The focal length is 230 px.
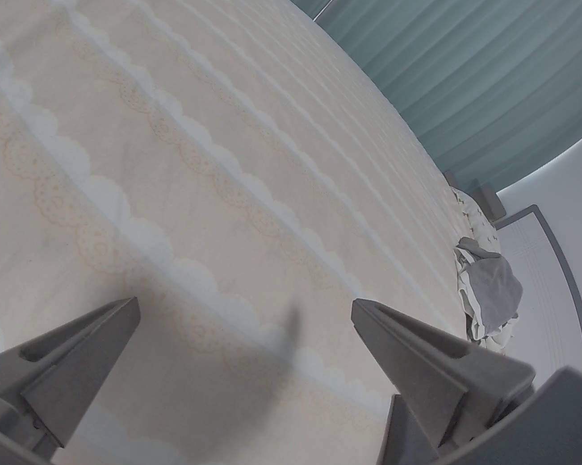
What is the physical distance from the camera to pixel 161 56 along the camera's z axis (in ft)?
0.42

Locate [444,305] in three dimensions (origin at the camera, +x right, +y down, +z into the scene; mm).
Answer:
(262, 128, 366)

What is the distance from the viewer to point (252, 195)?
0.15 m

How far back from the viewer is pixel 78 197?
74mm

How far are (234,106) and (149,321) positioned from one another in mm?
167

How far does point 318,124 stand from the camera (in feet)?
0.87

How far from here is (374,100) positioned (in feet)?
2.18

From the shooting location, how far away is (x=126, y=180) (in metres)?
0.09

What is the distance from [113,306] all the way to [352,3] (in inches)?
62.69

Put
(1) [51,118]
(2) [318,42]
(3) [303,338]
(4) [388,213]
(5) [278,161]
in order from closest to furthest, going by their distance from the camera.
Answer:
(1) [51,118] → (3) [303,338] → (5) [278,161] → (4) [388,213] → (2) [318,42]

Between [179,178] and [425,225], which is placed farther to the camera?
[425,225]

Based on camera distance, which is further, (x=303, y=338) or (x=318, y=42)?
(x=318, y=42)

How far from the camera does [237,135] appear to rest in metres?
0.16

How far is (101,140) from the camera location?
86 mm

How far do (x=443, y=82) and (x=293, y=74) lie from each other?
4.495ft

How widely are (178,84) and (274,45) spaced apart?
0.25 m

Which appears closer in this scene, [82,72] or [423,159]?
[82,72]

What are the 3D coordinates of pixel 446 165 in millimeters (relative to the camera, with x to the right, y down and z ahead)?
(1097, -415, 1445)

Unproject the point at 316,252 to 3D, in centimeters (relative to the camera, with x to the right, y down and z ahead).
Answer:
(1.9, 1.5, 17.4)

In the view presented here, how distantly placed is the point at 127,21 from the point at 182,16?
80mm

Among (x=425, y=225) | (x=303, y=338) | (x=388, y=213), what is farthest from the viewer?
(x=425, y=225)

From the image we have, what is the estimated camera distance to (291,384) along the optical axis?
0.402ft

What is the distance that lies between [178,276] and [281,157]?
12.8 centimetres
